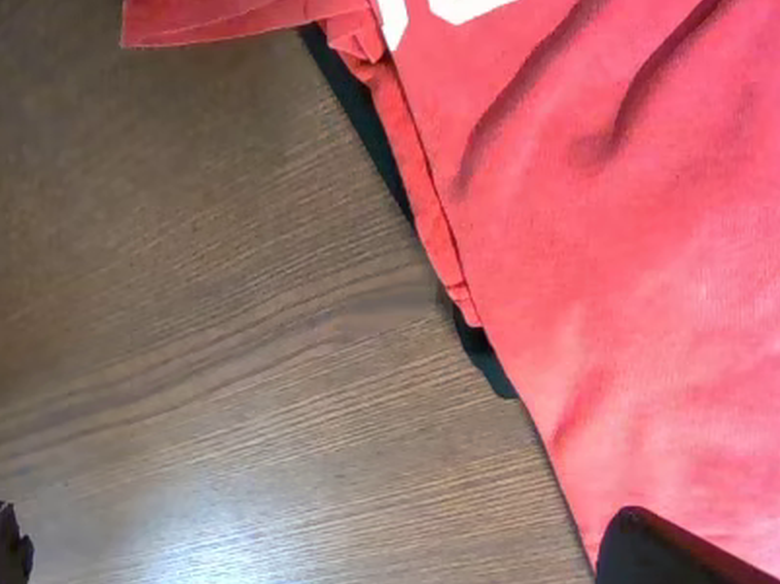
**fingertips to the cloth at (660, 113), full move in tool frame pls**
9.0 centimetres to the right, 4.9 centimetres up, 9.7 centimetres forward

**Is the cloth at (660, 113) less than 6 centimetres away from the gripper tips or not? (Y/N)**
N

